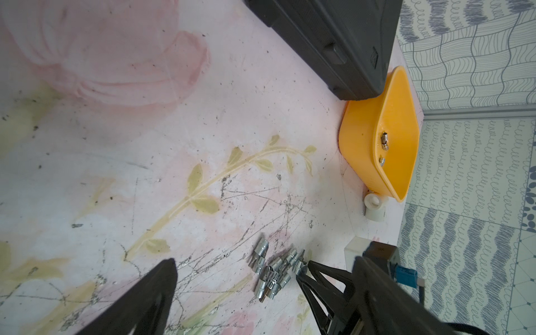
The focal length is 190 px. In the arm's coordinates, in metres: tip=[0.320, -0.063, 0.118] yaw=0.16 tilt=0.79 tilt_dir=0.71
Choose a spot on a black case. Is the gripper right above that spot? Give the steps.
Black case: pixel (339, 34)
Spot straight below the gripper: (192, 215)
Gap right in the image ≈ 0.124 m
Gap up in the image ≈ 0.160 m
Image right, in the arm's axes = (cos(yaw), sin(yaw)) = (cos(0.16), sin(0.16)) = (0.987, 0.159)
Image up, in the arm's axes = (-sin(yaw), cos(yaw)) = (-0.159, 0.987)
Move = gap right * image right + gap up * image up = 0.124 * (0.987, 0.159) + 0.160 * (-0.159, 0.987) = (0.097, 0.178) m
New position = tip + move = (0.320, -0.063) + (0.097, 0.178) = (0.417, 0.115) m
Length of the move = sqrt(0.097^2 + 0.178^2) = 0.203 m
Lined up (within 0.02 m)? 0.203 >= 0.02, so no
